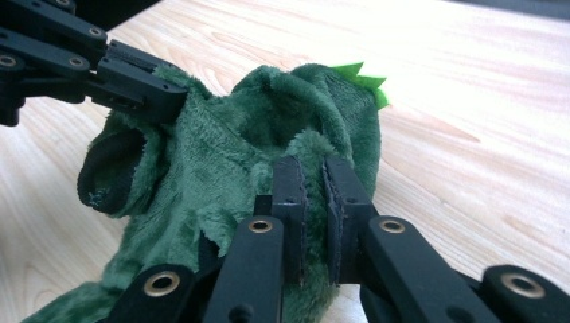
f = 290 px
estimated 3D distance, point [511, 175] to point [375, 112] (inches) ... 4.6
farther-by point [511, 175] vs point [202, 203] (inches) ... 2.7
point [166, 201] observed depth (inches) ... 6.3
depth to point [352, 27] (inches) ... 13.2
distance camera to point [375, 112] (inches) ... 6.2
